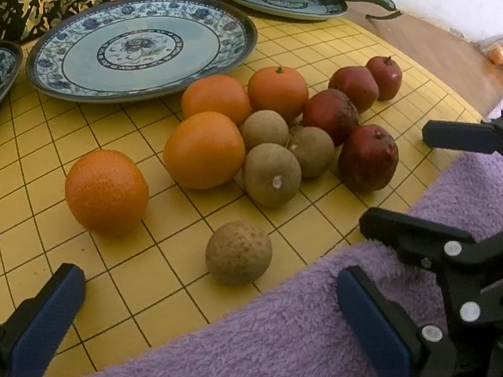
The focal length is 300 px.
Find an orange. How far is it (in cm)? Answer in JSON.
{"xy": [204, 149], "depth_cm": 12.0}
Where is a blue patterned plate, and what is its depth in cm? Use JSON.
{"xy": [144, 46], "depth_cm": 21.4}
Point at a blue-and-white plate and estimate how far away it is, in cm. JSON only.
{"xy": [8, 55], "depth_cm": 20.4}
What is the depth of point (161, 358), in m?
0.091
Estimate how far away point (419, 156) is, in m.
0.159
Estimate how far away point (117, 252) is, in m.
0.121
